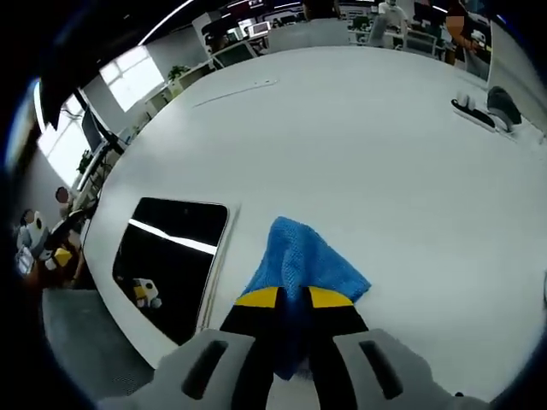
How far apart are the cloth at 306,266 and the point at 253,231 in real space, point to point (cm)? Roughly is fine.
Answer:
Just about 7cm.
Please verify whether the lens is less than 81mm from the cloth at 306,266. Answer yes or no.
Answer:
No.
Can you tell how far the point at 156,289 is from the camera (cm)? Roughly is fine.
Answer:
It's 15cm away.
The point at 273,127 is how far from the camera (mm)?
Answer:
The camera is 244mm from the point at 273,127.
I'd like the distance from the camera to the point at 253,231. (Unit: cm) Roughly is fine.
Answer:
The depth is 16cm.
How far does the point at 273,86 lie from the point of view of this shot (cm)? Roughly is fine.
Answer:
Around 35cm.
